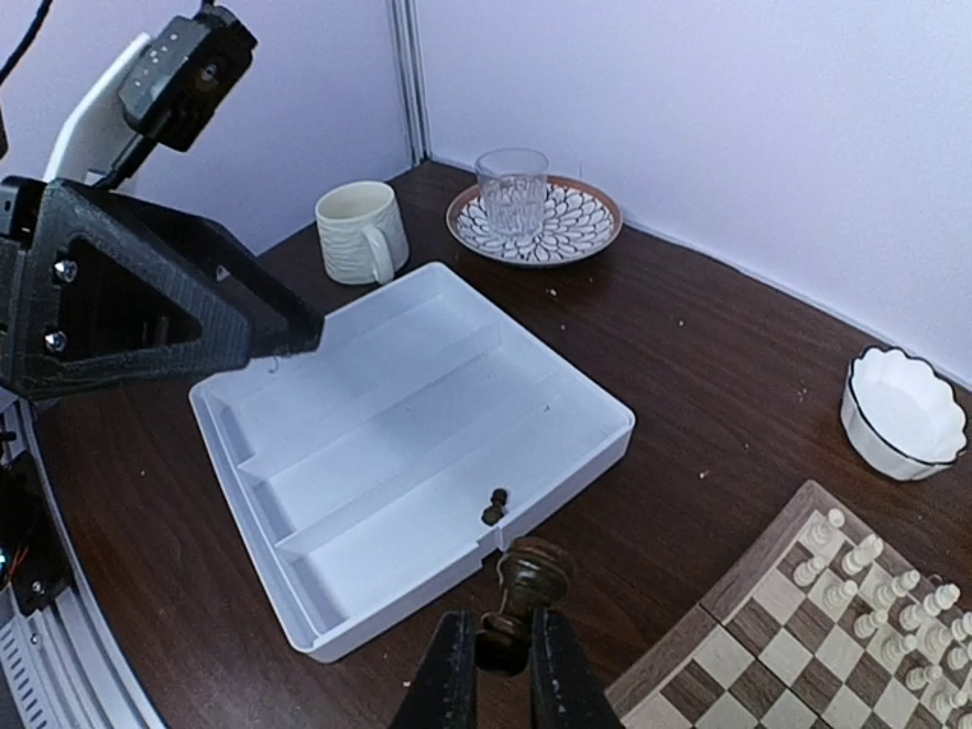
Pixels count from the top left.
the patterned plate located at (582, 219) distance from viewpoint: 61.8cm
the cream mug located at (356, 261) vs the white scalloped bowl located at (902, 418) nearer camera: the white scalloped bowl
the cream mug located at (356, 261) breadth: 9.3cm
